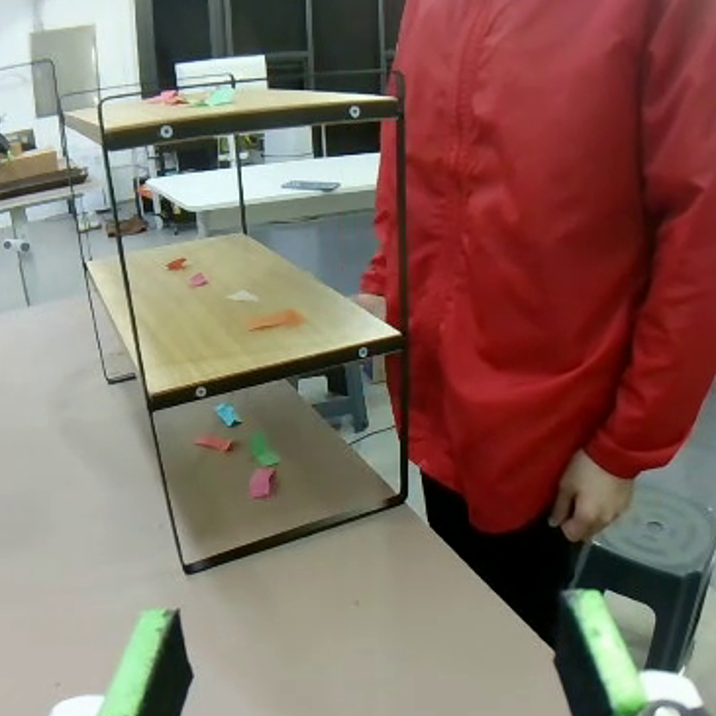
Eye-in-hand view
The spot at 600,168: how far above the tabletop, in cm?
Approx. 29.2 cm.
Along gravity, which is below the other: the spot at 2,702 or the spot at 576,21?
The spot at 2,702.
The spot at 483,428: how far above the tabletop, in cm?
Approx. 4.9 cm.
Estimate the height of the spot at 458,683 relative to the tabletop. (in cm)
Approx. 0.0 cm.
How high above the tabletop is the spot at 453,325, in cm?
Approx. 12.9 cm.
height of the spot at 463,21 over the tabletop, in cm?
Approx. 41.0 cm.
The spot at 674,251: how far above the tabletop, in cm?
Approx. 23.5 cm.
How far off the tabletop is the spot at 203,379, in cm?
Approx. 16.1 cm.
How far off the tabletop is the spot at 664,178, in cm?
Approx. 29.1 cm.
